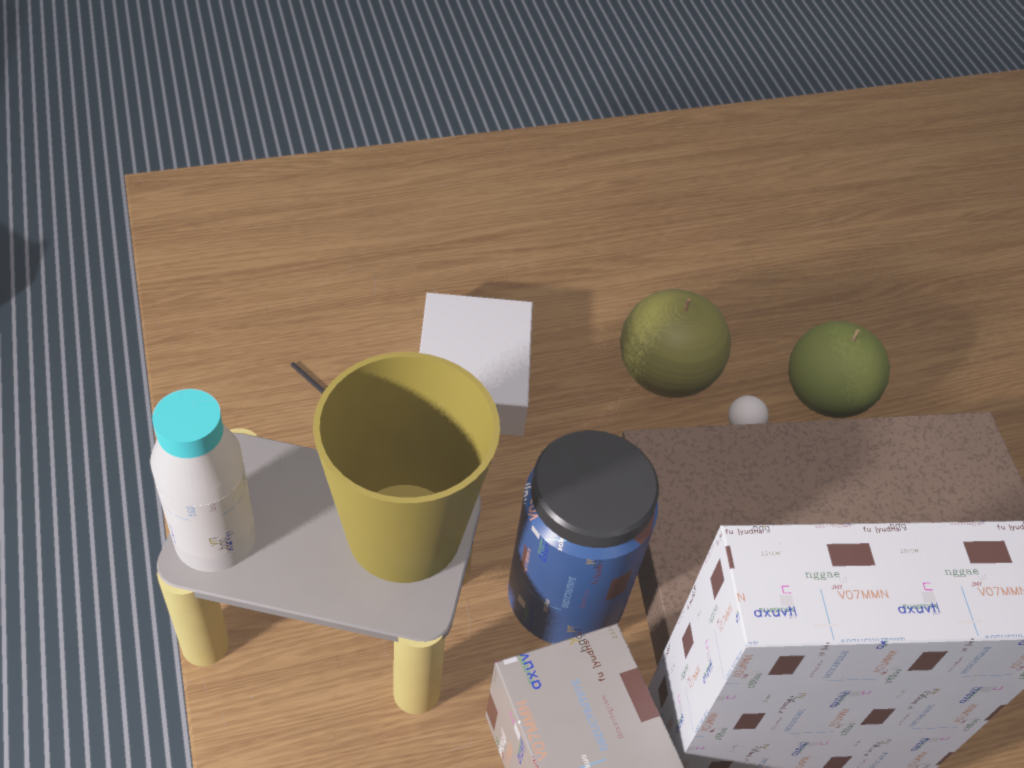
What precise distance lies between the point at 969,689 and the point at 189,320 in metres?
0.555

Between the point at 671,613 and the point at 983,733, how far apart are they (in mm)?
200

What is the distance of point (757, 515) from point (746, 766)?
0.161 metres

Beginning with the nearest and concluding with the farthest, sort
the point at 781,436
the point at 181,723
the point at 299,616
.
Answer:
the point at 299,616 → the point at 781,436 → the point at 181,723

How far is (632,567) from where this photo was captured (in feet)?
2.020

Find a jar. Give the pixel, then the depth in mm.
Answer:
[581,534], 577 mm

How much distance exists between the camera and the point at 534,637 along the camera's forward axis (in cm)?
68.0

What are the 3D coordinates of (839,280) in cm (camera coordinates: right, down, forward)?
(25.6, -8.1, 88.8)

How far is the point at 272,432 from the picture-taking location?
2.473 ft

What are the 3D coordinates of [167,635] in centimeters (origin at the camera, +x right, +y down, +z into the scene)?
(-44.2, 32.2, 145.3)

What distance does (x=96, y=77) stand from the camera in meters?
2.112

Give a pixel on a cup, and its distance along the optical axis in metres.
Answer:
[405,452], 0.609 metres

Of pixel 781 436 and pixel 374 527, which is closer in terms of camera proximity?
pixel 374 527

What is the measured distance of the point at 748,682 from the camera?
504 mm

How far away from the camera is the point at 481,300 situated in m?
0.795

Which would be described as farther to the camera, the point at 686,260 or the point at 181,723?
the point at 181,723

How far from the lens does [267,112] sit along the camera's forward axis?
2.093 metres

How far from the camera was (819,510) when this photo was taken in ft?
2.313

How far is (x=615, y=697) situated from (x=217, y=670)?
0.232m
